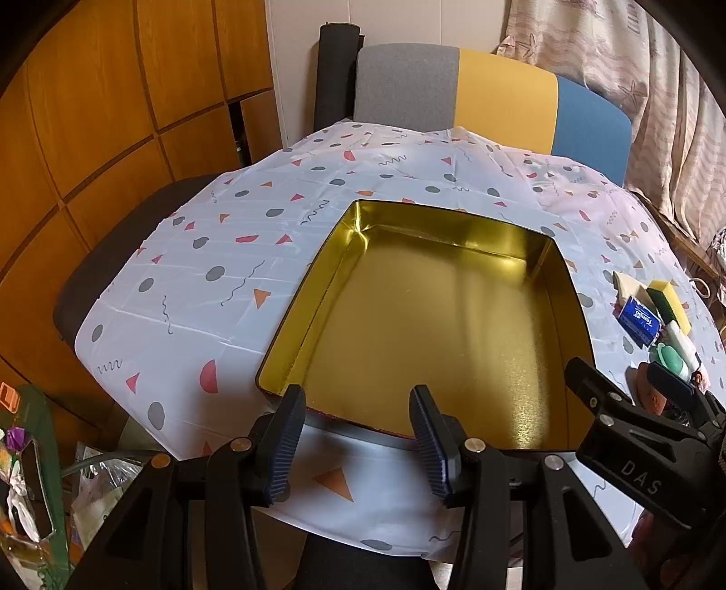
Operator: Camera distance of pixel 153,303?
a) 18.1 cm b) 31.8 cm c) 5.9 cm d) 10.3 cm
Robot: b)
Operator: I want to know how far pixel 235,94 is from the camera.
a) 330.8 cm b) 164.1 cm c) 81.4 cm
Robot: c)
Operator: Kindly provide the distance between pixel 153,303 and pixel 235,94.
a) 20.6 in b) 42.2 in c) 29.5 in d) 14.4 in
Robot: b)
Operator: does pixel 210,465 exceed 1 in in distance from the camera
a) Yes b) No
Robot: a)
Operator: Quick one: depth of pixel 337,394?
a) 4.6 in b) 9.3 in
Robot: b)
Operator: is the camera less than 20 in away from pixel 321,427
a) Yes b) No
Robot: a)
